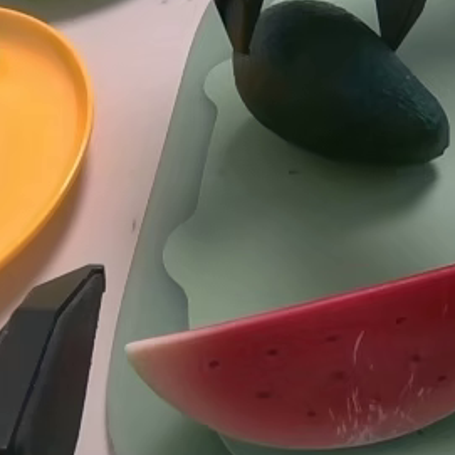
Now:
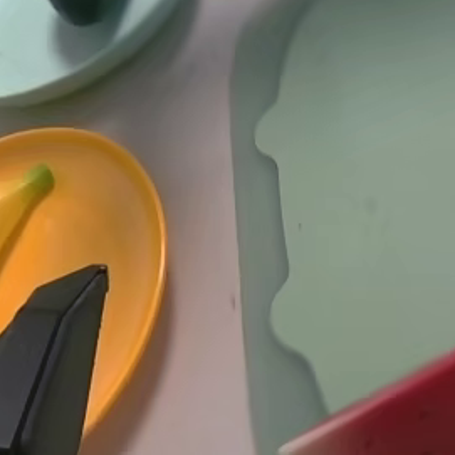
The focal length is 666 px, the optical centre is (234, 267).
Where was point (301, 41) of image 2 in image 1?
hidden
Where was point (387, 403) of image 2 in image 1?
[240, 326]
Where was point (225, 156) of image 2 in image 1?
[171, 90]
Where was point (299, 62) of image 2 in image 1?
hidden
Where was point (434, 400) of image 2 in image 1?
[285, 336]
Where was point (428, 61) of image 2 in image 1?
hidden
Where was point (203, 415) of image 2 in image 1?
hidden
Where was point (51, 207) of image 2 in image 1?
out of view
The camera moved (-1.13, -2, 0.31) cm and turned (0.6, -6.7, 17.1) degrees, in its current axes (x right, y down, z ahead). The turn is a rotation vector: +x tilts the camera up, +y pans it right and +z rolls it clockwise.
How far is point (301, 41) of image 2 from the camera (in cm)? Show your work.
Match in image 1: hidden, so can't triangulate
Estimated depth ≈ 32.4 cm
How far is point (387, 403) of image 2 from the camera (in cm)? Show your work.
Match in image 1: (240, 326)
Lens distortion: small
With the camera's turn undone = (240, 326) rotated by (-0.6, 6.7, -17.1) degrees = (336, 317)
Shift in y = 317 − 403 = -86 px
Pixels from centre = 317 − 267 = 50 px
Depth = (focal length × move down − pixels from centre × move ahead) / shift = (666 × (-2) − 50 × 0.31) / (-86) = (-1332 − 15.5) / (-86) = -1347.5 / (-86) = 15.7 cm
